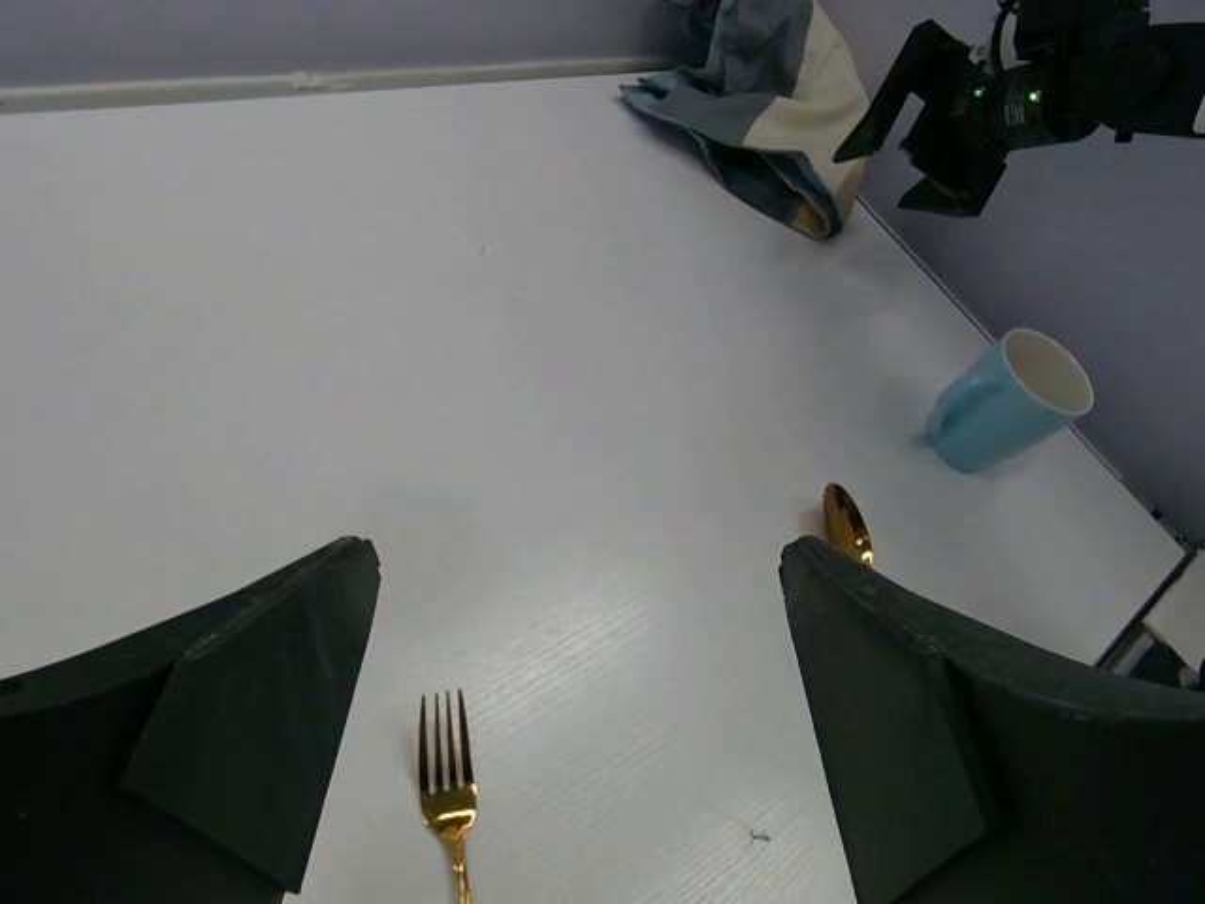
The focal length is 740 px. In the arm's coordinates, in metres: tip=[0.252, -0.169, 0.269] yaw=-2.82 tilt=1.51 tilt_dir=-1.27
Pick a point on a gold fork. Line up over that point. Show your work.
Gold fork: at (445, 790)
Where the gripper would land: (424, 792)
Error right in the picture ≈ 0.009 m
Error up in the picture ≈ 0.002 m
Picture right, in the arm's axes = (cos(yaw), sin(yaw)) = (cos(-2.82), sin(-2.82)) = (-0.949, -0.316)
Picture up, in the arm's axes = (-sin(yaw), cos(yaw)) = (0.316, -0.949)
Move = error right × picture right + error up × picture up = 0.009 × (-0.949, -0.316) + 0.002 × (0.316, -0.949) = (-0.008, -0.005) m
Goal = tip + move = (0.252, -0.169) + (-0.008, -0.005) = (0.244, -0.174) m
Length of the move = √((-0.008)² + (-0.005)²) = 0.009 m
Lined up already (within 0.02 m)? 0.009 < 0.02, so yes
